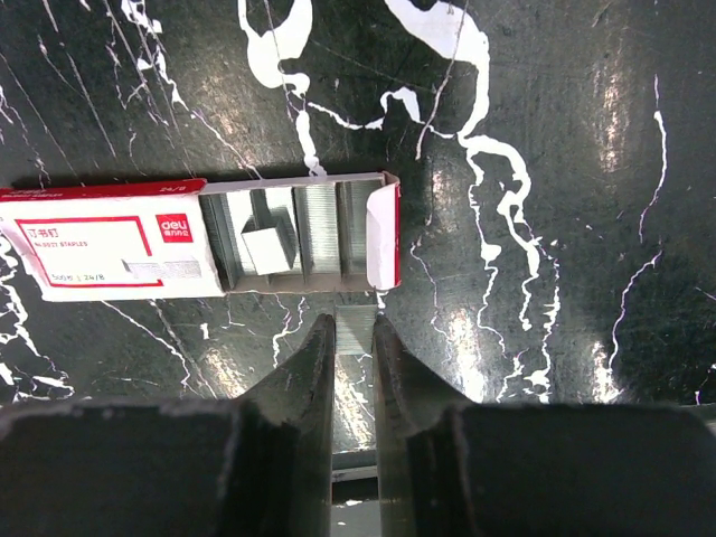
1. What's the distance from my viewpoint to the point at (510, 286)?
Maybe 16.1 cm.
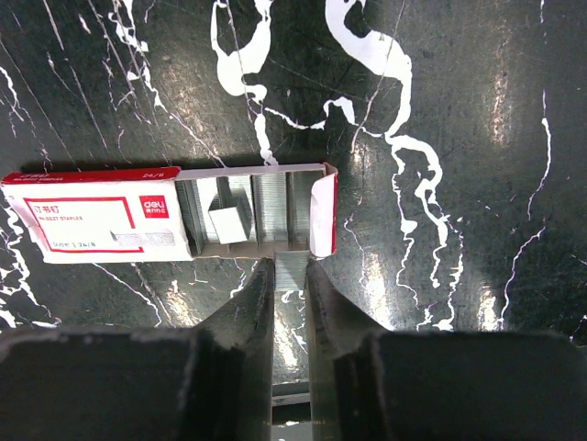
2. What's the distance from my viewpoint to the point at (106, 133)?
Maybe 13.5 cm.
